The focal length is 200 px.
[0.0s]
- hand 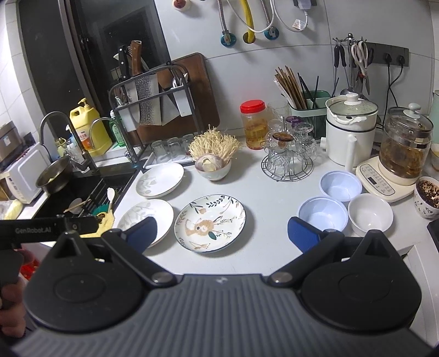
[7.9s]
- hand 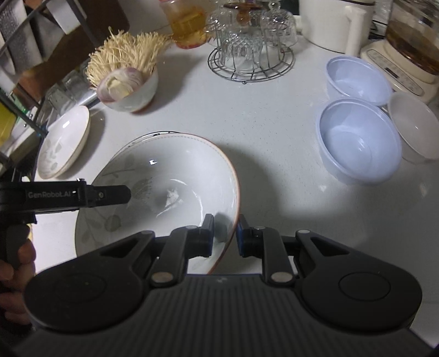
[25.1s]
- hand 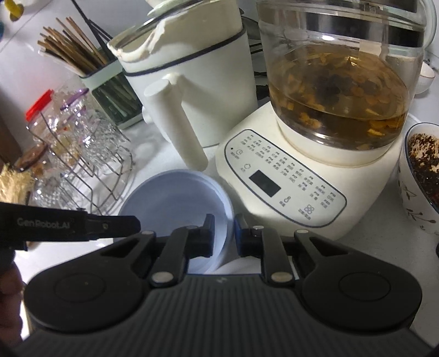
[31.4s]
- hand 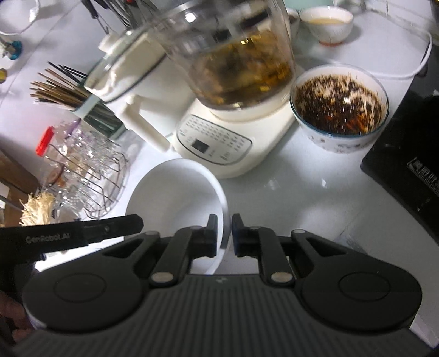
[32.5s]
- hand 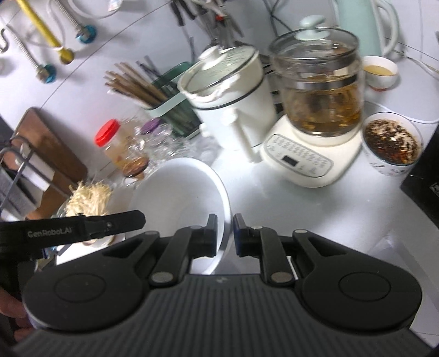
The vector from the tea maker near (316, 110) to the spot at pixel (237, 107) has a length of 0.14 m.
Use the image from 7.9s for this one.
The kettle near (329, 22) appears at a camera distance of 0.27 m.
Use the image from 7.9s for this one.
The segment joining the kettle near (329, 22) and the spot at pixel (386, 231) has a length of 0.37 m.
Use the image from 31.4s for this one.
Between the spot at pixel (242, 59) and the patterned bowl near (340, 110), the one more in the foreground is the spot at pixel (242, 59).
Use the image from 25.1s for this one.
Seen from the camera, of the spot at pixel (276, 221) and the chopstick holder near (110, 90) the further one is the chopstick holder near (110, 90).
